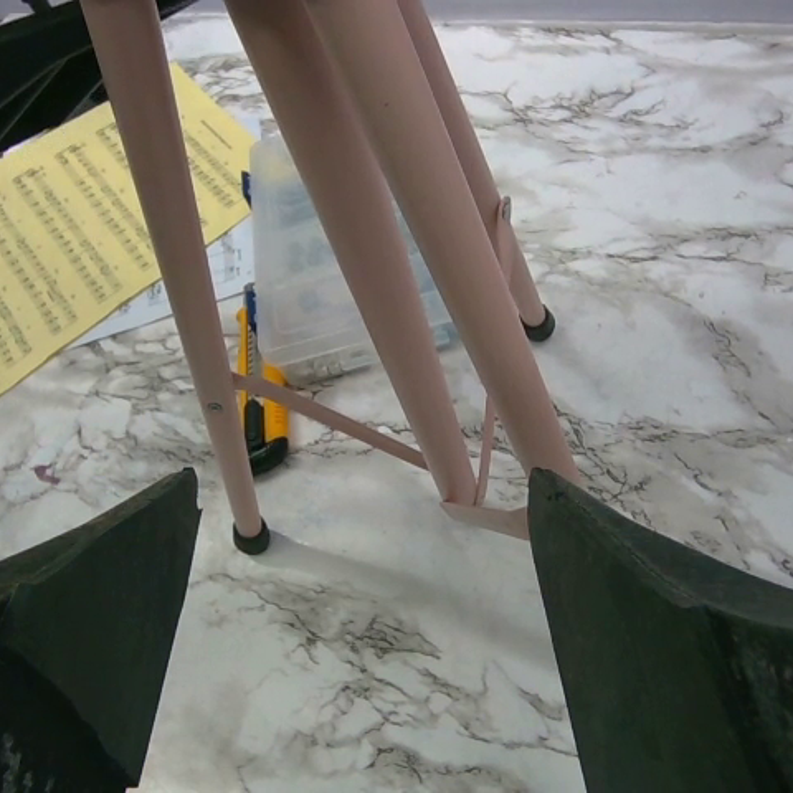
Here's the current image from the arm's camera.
Sideways move to line up with the pink pole at column 124, row 25, please. Answer in m.
Answer: left: 0.044
Question for the scene: gripper goes 0.08 metres ahead in its facing direction — is the pink pole at column 124, row 25 still beyond it? True or false?
Answer: False
